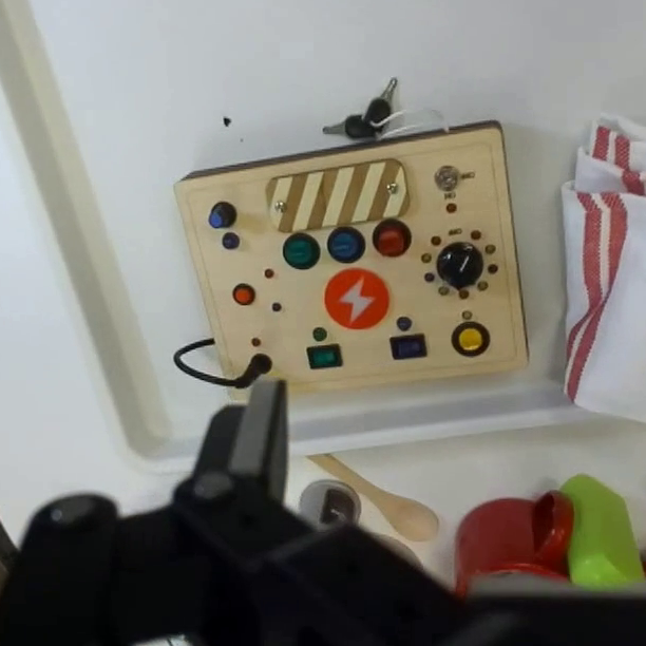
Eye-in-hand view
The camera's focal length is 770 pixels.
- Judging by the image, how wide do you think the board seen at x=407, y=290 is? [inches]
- Probably around 7.6 inches.
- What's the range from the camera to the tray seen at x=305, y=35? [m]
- Depth: 0.445 metres.
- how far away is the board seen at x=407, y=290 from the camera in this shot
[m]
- Close to 0.465 metres.
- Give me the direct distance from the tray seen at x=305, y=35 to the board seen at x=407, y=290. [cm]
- Best guess: 15.9 centimetres.
